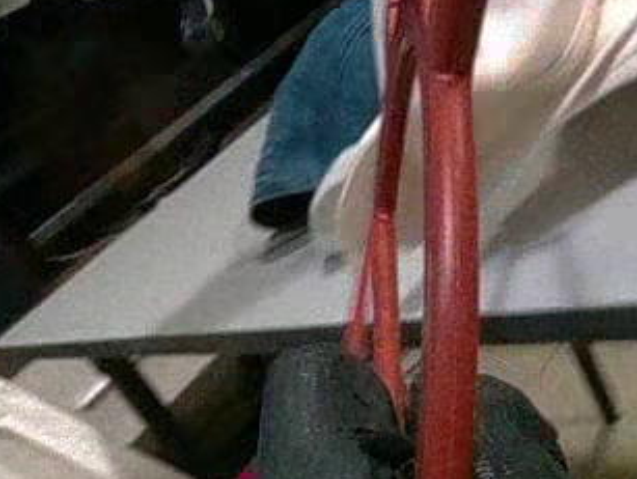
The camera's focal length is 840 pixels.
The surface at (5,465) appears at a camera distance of 63 centimetres.
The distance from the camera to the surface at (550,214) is 33 centimetres.
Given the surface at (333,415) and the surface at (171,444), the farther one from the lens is the surface at (171,444).
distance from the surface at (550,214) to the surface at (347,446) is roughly 28 centimetres
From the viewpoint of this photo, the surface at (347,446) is 7 centimetres away.
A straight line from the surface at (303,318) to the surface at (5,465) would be 36 centimetres long.
